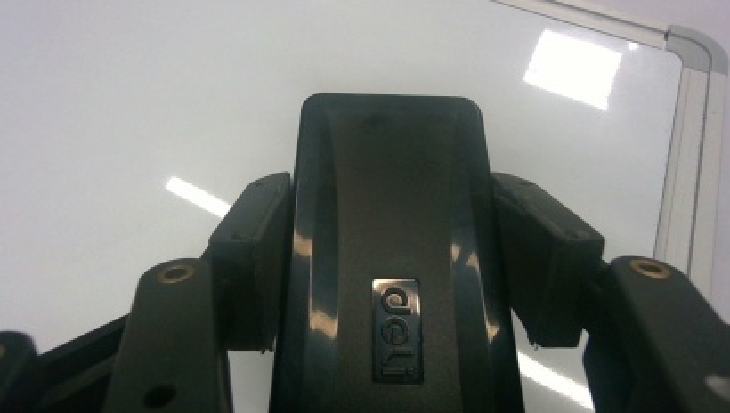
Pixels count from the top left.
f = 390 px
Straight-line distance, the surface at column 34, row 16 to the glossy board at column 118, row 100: 0.07 m.
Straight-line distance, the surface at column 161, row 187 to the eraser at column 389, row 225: 0.10 m.
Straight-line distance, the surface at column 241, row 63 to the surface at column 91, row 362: 0.14 m.
